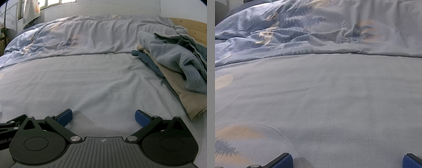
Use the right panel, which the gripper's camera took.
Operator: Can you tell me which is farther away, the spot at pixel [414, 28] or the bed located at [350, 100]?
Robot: The spot at pixel [414, 28]
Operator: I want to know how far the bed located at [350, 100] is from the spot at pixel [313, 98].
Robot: 5.1 cm
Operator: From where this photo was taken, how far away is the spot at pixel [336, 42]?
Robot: 57.2 cm
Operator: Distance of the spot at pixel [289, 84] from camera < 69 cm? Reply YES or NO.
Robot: YES
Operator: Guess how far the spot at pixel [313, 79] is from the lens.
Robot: 30.3 cm
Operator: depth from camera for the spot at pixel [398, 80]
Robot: 27.6 cm
